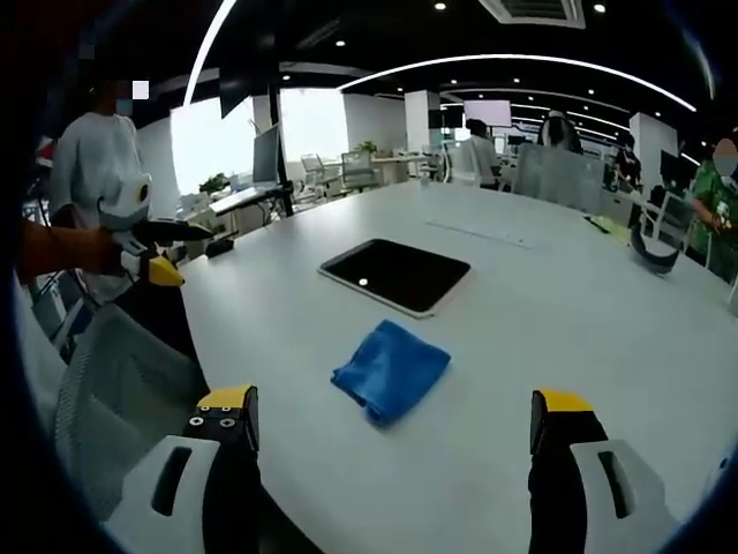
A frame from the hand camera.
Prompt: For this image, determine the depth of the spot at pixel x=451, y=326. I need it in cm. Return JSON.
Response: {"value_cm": 29.0}

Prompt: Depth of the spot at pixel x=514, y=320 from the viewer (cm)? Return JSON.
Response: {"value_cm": 28.2}

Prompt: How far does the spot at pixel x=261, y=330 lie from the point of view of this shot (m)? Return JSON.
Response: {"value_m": 0.307}

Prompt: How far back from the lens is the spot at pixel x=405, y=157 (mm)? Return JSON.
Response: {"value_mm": 3889}

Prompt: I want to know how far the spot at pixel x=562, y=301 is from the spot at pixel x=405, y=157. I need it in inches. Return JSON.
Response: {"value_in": 166.4}

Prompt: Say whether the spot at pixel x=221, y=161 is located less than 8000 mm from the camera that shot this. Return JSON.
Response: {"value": true}

